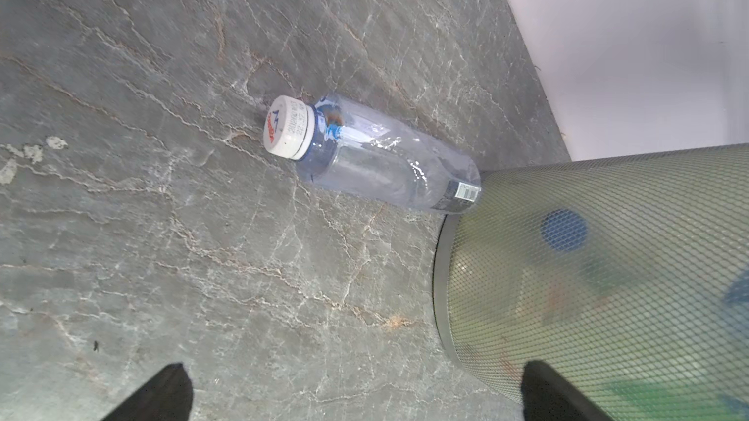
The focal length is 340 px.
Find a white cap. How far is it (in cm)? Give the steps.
Location: (290, 128)
Edges: (279, 156), (298, 99)
Apparent size = sqrt((298 - 279)^2 + (156 - 99)^2) = 60 px
Actual size ≈ 3.2 cm
Depth = focal length * actual size / apparent size = 340 * 3.2 / 60 = 18.1 cm
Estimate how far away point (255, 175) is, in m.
0.21
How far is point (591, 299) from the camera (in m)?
0.22
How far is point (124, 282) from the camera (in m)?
0.17
